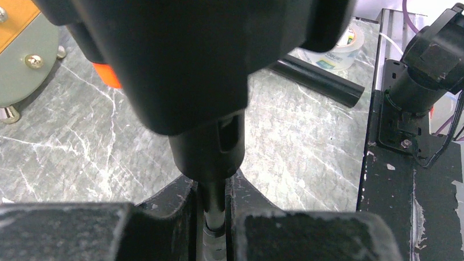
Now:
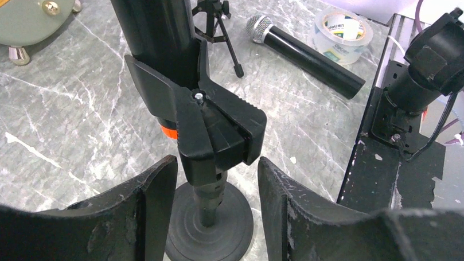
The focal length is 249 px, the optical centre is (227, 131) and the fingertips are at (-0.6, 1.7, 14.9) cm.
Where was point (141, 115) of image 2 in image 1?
[139, 158]
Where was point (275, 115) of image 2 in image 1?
[276, 137]
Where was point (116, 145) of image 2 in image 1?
[116, 195]
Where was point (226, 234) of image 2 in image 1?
out of view
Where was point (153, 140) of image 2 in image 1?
[154, 184]
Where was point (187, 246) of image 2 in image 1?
out of view
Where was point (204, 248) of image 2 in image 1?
out of view
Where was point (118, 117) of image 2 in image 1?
[115, 164]
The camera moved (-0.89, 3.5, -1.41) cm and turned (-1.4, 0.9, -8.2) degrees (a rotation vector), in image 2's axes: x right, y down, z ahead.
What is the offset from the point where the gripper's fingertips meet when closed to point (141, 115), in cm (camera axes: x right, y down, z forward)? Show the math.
In image 1: (139, 158)
Lens distortion: small
Corrected for the turn = (139, 158) rotated by (1.4, -0.9, 8.2) degrees = (132, 139)
Disparity in y = 139 - 115 = 24 px
Pixels from centre = 139 - 131 = 8 px
Depth = (focal length · move down - pixels from centre · move ahead) / disparity = (249 · 3.5 - 8 · (-1.41)) / 24 = (871.5 - (-11.28)) / 24 = 882.78 / 24 = 36.8 cm
Right of the camera = (x - centre x) · depth / focal length = (141 - 227) · 36.8 / 249 = -12.7 cm
Down from the camera = (y - centre y) · depth / focal length = (115 - 131) · 36.8 / 249 = -2.4 cm
From the fingertips = (right, down, depth) - fingertips = (-12.7, -2.4, 36.8) - (-0.6, 1.7, 14.9) = (-12.1, -4.1, 21.9) cm
Is that point where the fingertips would close? no
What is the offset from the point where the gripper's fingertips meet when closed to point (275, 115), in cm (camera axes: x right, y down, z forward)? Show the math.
In image 1: (276, 137)
Lens distortion: small
Corrected for the turn = (276, 137) rotated by (1.4, -0.9, 8.2) degrees = (271, 138)
Disparity in y = 138 - 115 = 23 px
Pixels from centre = 138 - 131 = 7 px
Depth = (focal length · move down - pixels from centre · move ahead) / disparity = (249 · 3.5 - 7 · (-1.41)) / 23 = (871.5 - (-9.87)) / 23 = 881.37 / 23 = 38.3 cm
Right of the camera = (x - centre x) · depth / focal length = (275 - 227) · 38.3 / 249 = 7.4 cm
Down from the camera = (y - centre y) · depth / focal length = (115 - 131) · 38.3 / 249 = -2.5 cm
From the fingertips = (right, down, depth) - fingertips = (7.4, -2.5, 38.3) - (-0.6, 1.7, 14.9) = (8.0, -4.2, 23.4) cm
Is that point where the fingertips would close? no
